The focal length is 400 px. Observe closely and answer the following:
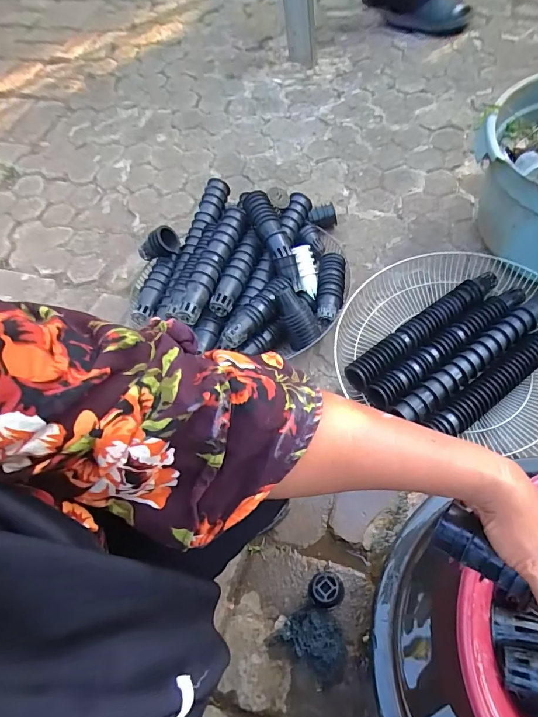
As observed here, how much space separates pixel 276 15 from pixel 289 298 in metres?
1.473

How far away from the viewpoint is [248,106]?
1.257 meters

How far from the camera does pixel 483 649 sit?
0.343m

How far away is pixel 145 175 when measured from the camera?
3.882 ft

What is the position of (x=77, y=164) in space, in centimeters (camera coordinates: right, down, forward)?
(-52.8, -53.4, 127.6)

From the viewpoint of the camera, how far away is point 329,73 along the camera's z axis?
127.5 centimetres

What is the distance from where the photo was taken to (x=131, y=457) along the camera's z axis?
8.38 inches

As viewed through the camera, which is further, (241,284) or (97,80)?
(97,80)

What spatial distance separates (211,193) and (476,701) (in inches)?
38.08

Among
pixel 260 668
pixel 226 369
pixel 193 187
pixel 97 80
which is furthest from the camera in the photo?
pixel 97 80

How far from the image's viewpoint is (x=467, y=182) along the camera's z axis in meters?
0.956

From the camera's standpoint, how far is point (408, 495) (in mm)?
623

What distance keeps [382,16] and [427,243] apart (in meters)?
1.011

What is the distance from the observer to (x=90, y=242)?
1104mm

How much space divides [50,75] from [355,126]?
1043 millimetres

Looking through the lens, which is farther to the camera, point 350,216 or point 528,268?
point 350,216

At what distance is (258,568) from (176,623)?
34.4 centimetres

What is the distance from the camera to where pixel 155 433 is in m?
0.211

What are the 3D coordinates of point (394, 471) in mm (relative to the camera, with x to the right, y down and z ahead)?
(84, 76, 253)

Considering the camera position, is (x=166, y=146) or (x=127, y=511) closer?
(x=127, y=511)

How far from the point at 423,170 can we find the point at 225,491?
1.017 metres

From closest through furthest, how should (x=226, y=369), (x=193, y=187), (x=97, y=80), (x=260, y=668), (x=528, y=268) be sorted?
1. (x=226, y=369)
2. (x=260, y=668)
3. (x=528, y=268)
4. (x=193, y=187)
5. (x=97, y=80)

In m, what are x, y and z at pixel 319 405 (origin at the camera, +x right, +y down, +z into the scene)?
(0.033, 0.031, 0.248)
